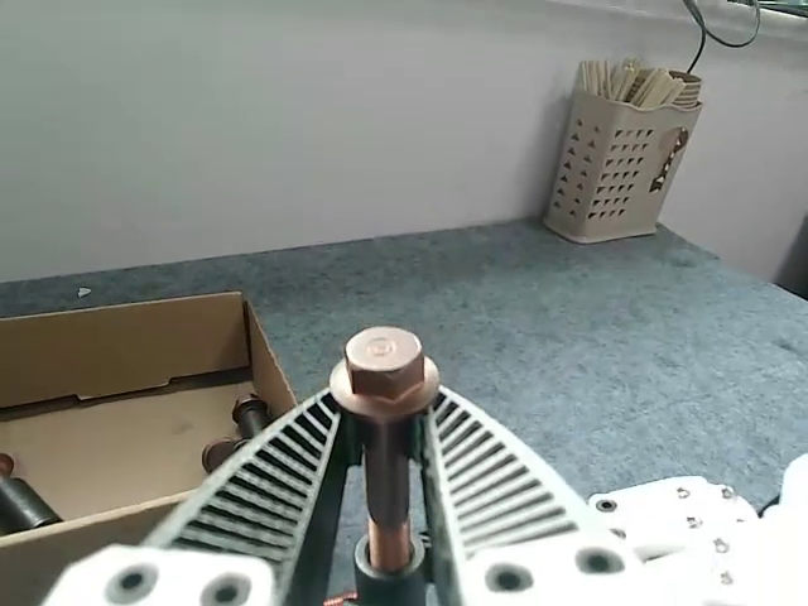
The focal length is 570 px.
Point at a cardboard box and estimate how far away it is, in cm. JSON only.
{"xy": [116, 394], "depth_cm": 34.3}
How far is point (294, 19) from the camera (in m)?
0.44
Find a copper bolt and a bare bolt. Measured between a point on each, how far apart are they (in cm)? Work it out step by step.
Copper bolt: pixel (385, 381), depth ≈ 10.2 cm
Bare bolt: pixel (385, 354), depth ≈ 10.5 cm
Gap across the image ≈ 0.5 cm
Depth gap = 10.5 - 10.2 = 0.3 cm
Total distance = √(gap across the image² + depth gap²) = √(0.5² + 0.3²) = 0.6 cm
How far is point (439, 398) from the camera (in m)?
0.11
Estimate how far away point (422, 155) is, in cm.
56.6
